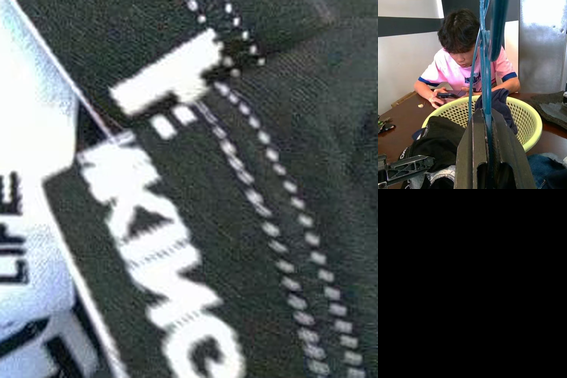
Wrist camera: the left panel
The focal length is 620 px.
What's the as-the-crow-flies distance from the surface at (92, 20) to the surface at (244, 92)? Tell me briefly. -> Roughly 0.037 m in a straight line.
What's the as-the-crow-flies distance from the surface at (171, 211) to the surface at (174, 29)? Tell me briefly. -> Roughly 0.038 m in a straight line.
What's the as-the-crow-flies distance from the surface at (317, 54) to the surface at (165, 369)? Tell me briefly. -> Roughly 0.043 m in a straight line.
Let me know the depth of the surface at (244, 92). Answer in a sentence. -> It's about 0.073 m away.
Tell me which of the surface at (165, 369) and the surface at (174, 29) sits nearer to the lens. Answer in a sentence. -> It looks like the surface at (165, 369) is nearer.
What distance separates the surface at (211, 183) from the camera? Tell me briefly. -> 0.070 m or so.
Which one is closer up, the surface at (92, 20) or the surface at (317, 54)? Tell me briefly. -> The surface at (317, 54).
